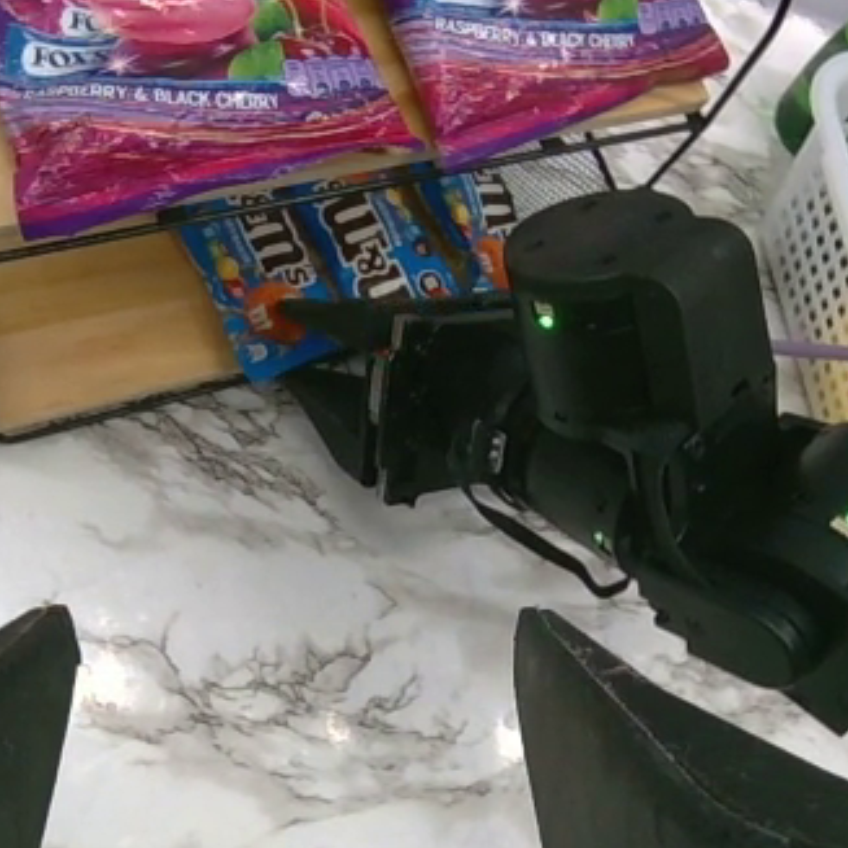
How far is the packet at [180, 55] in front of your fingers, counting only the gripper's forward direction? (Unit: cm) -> Approximately 22.3 centimeters.
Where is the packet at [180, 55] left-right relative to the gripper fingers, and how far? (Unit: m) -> 0.040 meters to the left.
